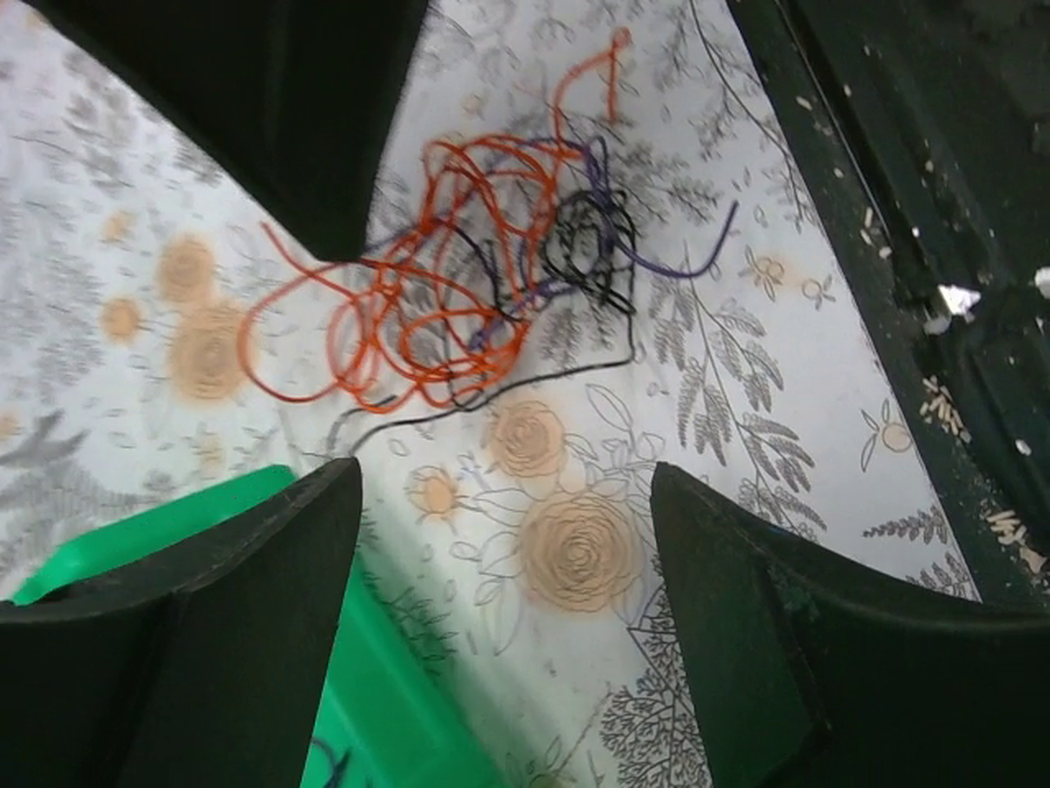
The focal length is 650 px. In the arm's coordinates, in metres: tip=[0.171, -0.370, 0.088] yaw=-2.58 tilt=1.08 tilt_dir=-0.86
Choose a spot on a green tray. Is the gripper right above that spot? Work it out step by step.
Green tray: pixel (384, 714)
Where the gripper would land: (569, 490)
Offset right in the picture ≈ -0.045 m
Offset up in the picture ≈ -0.065 m
Picture right, in the arm's axes = (cos(yaw), sin(yaw)) = (cos(-2.58), sin(-2.58)) = (-0.846, -0.533)
Picture up, in the arm's axes = (-sin(yaw), cos(yaw)) = (0.533, -0.846)
Move = offset right · picture right + offset up · picture up = -0.045 · (-0.846, -0.533) + (-0.065) · (0.533, -0.846) = (0.003, 0.079) m
New position = tip + move = (0.171, -0.370) + (0.003, 0.079) = (0.174, -0.291) m
Distance to move = √(0.003² + 0.079²) = 0.079 m
Lined up (within 0.02 m)? 0.079 ≥ 0.02, so no
